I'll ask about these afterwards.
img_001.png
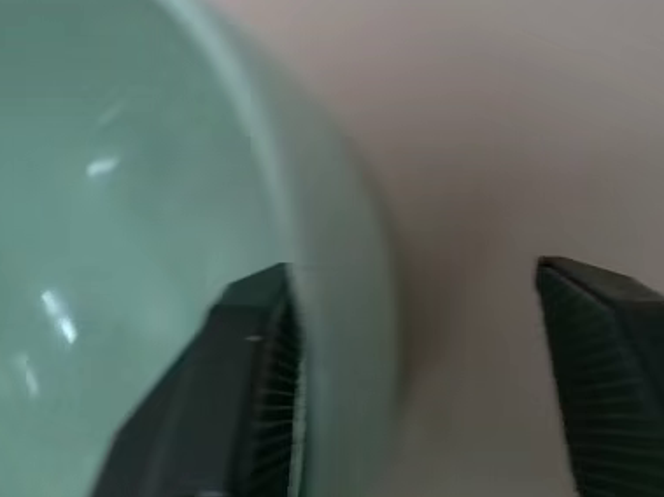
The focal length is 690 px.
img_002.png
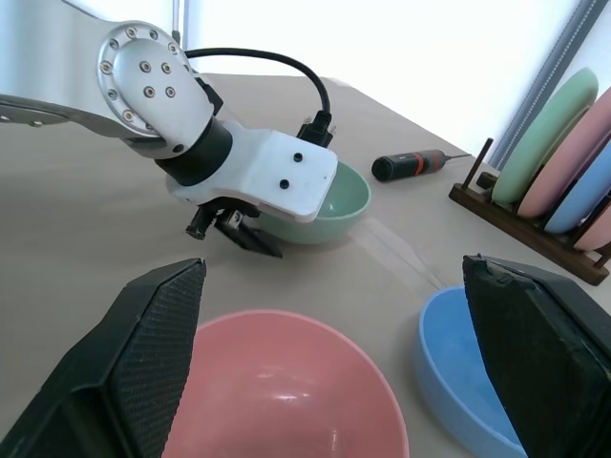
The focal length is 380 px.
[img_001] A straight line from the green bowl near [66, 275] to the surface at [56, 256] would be 0.2 inches long.
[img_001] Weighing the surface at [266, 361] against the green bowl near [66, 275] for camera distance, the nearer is the surface at [266, 361].
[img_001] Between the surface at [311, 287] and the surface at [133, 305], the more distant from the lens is the surface at [133, 305].
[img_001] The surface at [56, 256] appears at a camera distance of 6.8 inches.
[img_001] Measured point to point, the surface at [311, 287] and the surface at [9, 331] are 4.6 inches apart.
